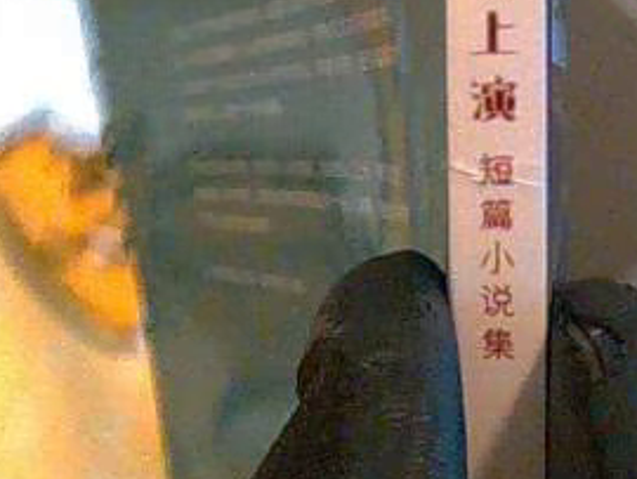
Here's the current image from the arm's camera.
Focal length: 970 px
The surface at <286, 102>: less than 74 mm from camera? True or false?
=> False
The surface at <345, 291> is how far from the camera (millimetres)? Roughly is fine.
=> 90 mm
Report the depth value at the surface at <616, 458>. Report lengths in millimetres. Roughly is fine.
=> 66 mm
